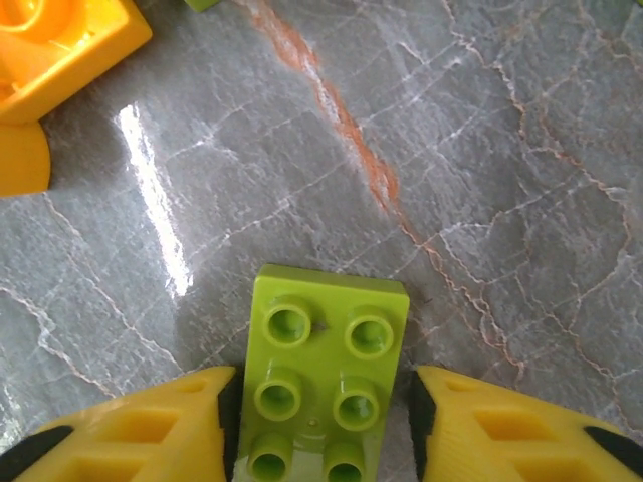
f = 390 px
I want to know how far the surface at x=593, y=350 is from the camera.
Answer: Approx. 91 millimetres.
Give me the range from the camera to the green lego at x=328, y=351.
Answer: Approx. 82 millimetres.
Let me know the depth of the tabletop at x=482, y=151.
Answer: Approx. 82 millimetres.
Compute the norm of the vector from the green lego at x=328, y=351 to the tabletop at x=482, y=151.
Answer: Approx. 53 millimetres.
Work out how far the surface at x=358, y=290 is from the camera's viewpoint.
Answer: Approx. 80 millimetres.
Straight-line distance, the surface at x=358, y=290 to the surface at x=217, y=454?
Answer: Approx. 44 millimetres.
